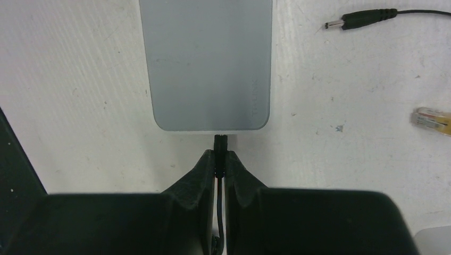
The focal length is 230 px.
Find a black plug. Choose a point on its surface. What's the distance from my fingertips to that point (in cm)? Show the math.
Where the fingertips would meet: at (219, 155), depth ≈ 14.9 cm
Black plug: at (357, 19), depth ≈ 12.3 cm
Forward = object depth − fingertip depth = 12.3 − 14.9 = -2.6 cm
Right of the fingertips ≈ 7.5 cm
Down from the fingertips ≈ -7.6 cm
Distance = √(forward² + right² + down²) = √((-2.6)² + 7.5² + (-7.6)²) = 11.0 cm
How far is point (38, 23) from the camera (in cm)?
14.1
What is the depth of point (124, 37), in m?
0.140
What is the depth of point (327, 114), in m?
0.145
